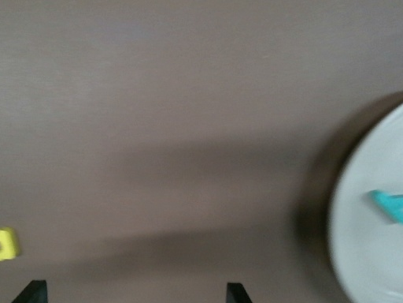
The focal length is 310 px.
**What's the distance from the claw tips to the beige plate @ (379, 280) in centimetres? Digits only.**
20.6

